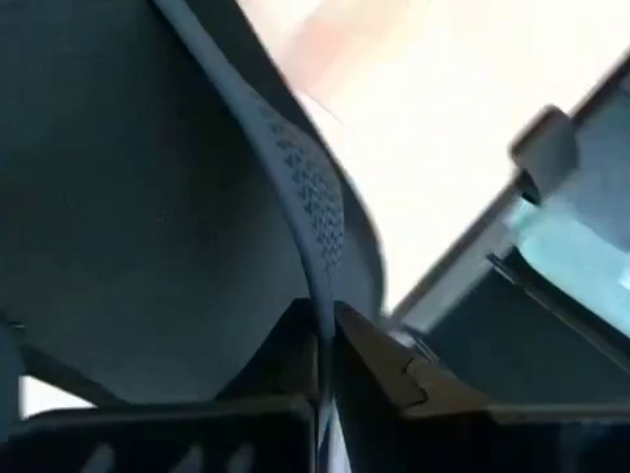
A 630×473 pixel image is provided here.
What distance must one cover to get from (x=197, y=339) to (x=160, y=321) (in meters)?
0.016

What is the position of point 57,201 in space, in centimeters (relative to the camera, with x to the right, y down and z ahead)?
(-6.8, -0.9, 10.6)

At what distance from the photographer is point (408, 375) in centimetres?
6.9

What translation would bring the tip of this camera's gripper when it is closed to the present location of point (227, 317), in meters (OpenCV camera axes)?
(-0.033, 0.008, 0.040)

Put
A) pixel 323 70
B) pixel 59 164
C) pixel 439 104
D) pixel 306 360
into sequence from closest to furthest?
pixel 306 360 → pixel 59 164 → pixel 323 70 → pixel 439 104

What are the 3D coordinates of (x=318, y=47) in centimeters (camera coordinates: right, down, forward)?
(0.1, -5.4, 12.3)

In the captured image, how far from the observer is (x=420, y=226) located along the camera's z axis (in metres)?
0.196

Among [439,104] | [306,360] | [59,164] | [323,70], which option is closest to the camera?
[306,360]

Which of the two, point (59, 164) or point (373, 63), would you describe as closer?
point (59, 164)

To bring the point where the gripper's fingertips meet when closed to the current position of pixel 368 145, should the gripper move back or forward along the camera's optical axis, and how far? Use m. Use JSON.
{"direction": "forward", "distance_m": 0.044}

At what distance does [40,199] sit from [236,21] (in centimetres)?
6.8

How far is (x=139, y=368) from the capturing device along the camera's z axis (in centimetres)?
14.5

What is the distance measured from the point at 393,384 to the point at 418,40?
0.115 meters

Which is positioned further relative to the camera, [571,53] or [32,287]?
[571,53]

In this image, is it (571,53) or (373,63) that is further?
(571,53)

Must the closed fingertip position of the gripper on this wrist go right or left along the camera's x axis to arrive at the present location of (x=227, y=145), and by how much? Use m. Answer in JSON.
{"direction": "left", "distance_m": 0.027}

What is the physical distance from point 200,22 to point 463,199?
14.2cm

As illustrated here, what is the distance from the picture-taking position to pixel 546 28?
0.166m

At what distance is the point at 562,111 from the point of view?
0.658 ft

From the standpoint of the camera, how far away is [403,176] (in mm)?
174

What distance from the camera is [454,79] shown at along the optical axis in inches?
6.19

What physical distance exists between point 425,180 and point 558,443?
0.494ft

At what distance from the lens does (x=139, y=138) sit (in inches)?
4.23

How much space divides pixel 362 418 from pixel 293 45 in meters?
0.097

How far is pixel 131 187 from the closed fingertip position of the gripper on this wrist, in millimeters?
63

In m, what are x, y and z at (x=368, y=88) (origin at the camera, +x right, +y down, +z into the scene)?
(0.017, -0.048, 0.140)

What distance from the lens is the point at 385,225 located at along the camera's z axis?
185 millimetres
